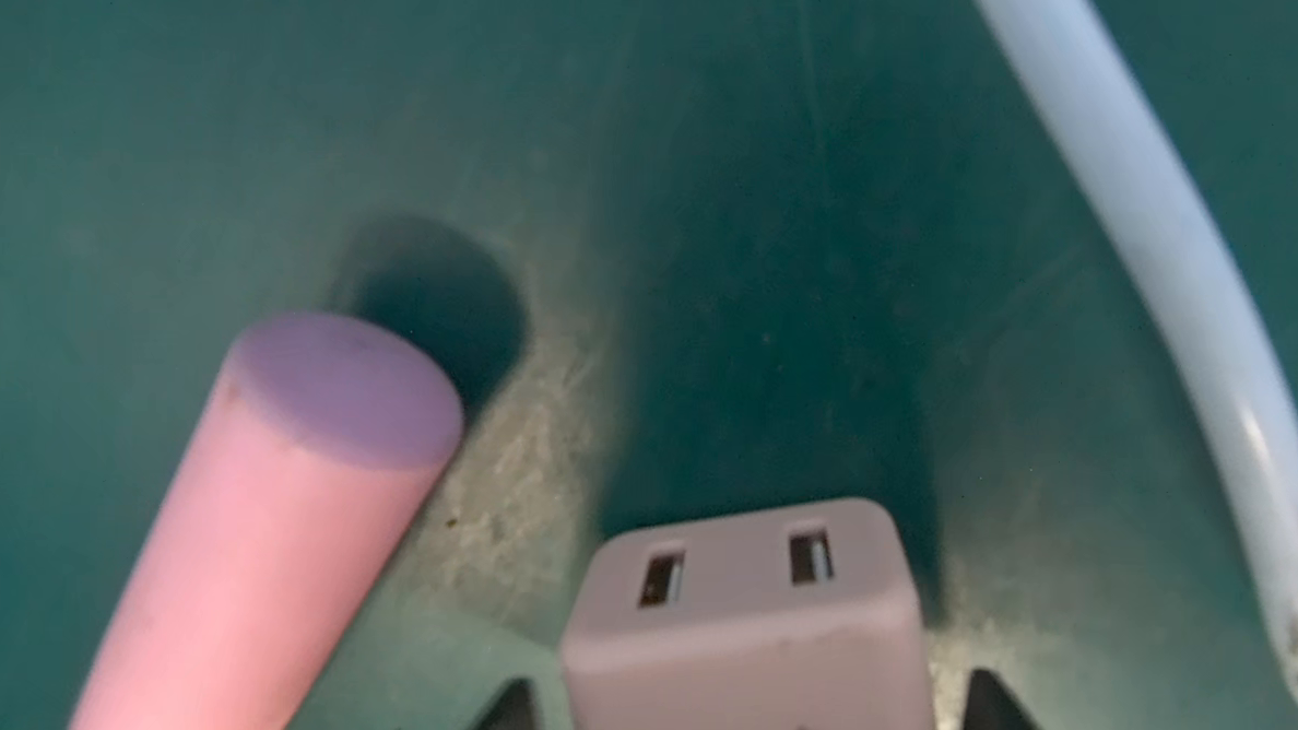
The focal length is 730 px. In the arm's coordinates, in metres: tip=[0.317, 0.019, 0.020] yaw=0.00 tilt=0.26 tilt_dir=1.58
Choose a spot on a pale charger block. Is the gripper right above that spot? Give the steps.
Pale charger block: pixel (752, 707)
Spot straight below the gripper: (748, 691)
Error right in the picture ≈ 0.000 m
Error up in the picture ≈ 0.010 m, after correcting for the viewing angle (in raw pixels, the point is below the landing spot)
Picture right, in the arm's axes = (cos(yaw), sin(yaw)) = (cos(0.00), sin(0.00)) = (1.000, 0.000)
Picture up, in the arm's axes = (-sin(yaw), cos(yaw)) = (0.000, 1.000)
Move = error right × picture right + error up × picture up = 0.000 × (1.000, 0.000) + 0.010 × (0.000, 1.000) = (0.000, 0.010) m
Target = tip + move = (0.317, 0.019) + (0.000, 0.010) = (0.317, 0.029) m
Length of the move = √(0.000² + 0.010²) = 0.010 m
Lined up (within 0.02 m)? 0.010 < 0.02, so yes
